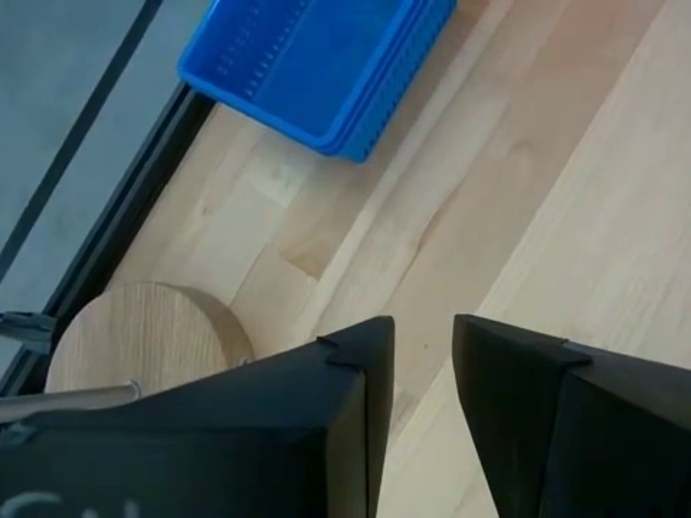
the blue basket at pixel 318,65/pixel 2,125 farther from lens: Pixel 2,125.
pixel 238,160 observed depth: 34.9 centimeters.
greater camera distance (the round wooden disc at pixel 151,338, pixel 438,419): The round wooden disc at pixel 151,338.
